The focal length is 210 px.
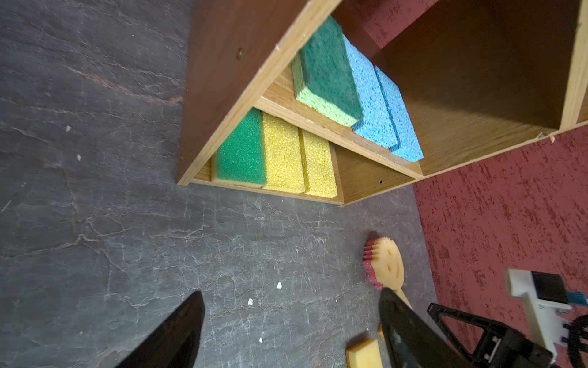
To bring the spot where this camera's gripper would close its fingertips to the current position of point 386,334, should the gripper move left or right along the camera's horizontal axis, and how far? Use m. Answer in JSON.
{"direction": "right", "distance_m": 0.042}

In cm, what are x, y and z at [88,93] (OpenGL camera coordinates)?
(-21.8, 9.0, -22.3)

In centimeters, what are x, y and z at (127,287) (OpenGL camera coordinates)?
(-15.4, -9.2, -19.4)

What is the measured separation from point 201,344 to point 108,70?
30.6cm

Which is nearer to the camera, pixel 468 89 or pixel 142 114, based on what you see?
pixel 142 114

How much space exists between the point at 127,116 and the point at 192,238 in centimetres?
15.3

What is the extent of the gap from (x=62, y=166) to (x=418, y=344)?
29.0 cm

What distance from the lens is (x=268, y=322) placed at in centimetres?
27.2

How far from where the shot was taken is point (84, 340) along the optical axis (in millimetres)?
167

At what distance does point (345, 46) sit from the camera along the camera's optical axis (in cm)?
22.3

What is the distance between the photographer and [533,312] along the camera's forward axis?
242 mm

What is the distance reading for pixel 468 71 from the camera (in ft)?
0.98

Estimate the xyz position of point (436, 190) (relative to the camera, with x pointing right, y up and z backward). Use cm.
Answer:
(55.2, -2.9, -78.9)

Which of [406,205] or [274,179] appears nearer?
[274,179]

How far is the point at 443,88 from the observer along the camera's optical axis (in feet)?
1.05

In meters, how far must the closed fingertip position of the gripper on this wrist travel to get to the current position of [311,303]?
0.27

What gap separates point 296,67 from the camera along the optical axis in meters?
0.17

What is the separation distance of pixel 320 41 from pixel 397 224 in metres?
0.56

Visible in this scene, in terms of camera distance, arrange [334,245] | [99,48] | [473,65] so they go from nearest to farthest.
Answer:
[99,48] → [473,65] → [334,245]

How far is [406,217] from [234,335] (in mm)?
618

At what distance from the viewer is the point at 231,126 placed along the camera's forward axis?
6.36 inches

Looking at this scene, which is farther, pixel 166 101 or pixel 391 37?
pixel 391 37

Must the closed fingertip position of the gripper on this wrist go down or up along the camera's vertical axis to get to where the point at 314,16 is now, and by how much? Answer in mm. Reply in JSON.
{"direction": "up", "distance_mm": 123}

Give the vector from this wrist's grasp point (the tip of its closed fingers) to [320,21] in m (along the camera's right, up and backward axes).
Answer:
(0.014, 0.122, -0.004)

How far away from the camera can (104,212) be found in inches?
7.91

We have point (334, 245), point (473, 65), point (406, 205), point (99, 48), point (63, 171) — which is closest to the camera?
point (63, 171)

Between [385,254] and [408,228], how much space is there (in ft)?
0.93
